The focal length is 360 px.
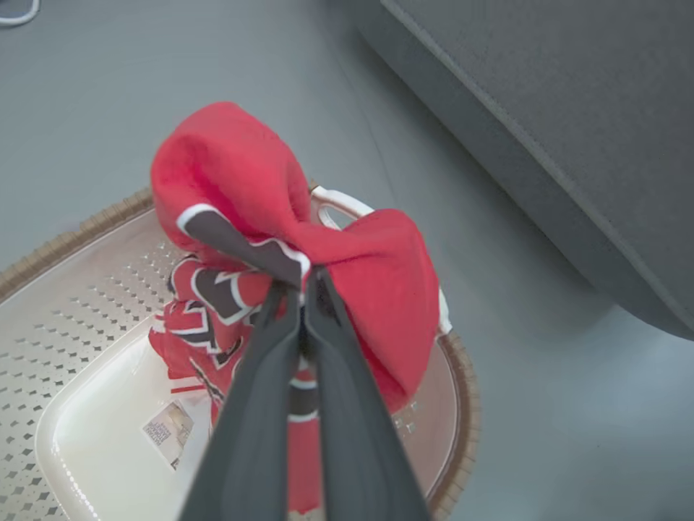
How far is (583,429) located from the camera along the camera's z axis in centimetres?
37.6

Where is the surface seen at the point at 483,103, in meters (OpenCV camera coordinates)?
(0.120, -0.139, 0.317)

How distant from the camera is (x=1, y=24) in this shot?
0.35 meters

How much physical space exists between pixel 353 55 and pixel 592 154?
0.32 meters

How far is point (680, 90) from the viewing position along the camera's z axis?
21.4 cm

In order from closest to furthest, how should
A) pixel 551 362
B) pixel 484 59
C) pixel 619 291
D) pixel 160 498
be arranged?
pixel 160 498
pixel 484 59
pixel 619 291
pixel 551 362

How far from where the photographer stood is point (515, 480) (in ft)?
1.13

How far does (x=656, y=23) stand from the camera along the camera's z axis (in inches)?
8.09

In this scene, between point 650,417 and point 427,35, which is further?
point 650,417

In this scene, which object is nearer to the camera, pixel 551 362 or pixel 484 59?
pixel 484 59

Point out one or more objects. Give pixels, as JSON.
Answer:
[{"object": "red jersey", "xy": [231, 174]}]

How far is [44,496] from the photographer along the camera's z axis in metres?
0.23

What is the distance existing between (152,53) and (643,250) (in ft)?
1.74

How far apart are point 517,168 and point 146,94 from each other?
1.315 feet

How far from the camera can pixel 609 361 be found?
1.337 ft

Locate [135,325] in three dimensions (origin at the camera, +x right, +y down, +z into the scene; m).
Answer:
(-0.177, 0.055, 0.280)

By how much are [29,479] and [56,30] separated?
47.3 cm

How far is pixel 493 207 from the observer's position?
43.6 centimetres
